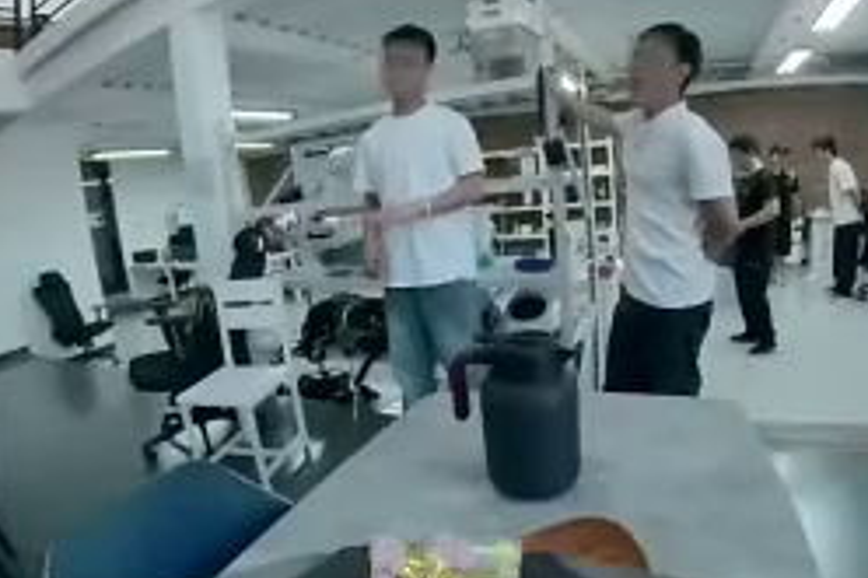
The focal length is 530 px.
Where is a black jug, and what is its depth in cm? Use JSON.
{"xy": [530, 411], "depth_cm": 66.6}
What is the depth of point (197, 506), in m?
0.679
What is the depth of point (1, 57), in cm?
361.9
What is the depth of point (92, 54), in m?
3.195
